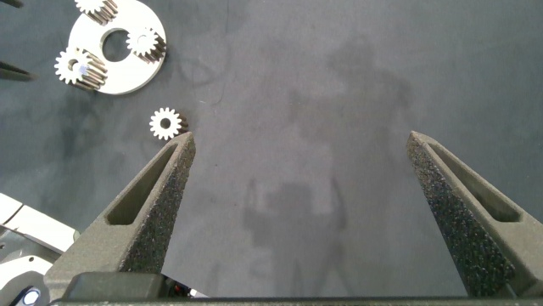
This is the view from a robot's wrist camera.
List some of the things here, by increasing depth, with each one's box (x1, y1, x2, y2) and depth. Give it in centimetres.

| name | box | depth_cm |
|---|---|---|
| white plastic gear | [54, 47, 106, 89] | 35.2 |
| white plastic gear | [149, 108, 182, 140] | 35.4 |
| white plastic gear | [126, 28, 166, 62] | 35.7 |
| white ring plate | [69, 0, 166, 94] | 37.9 |

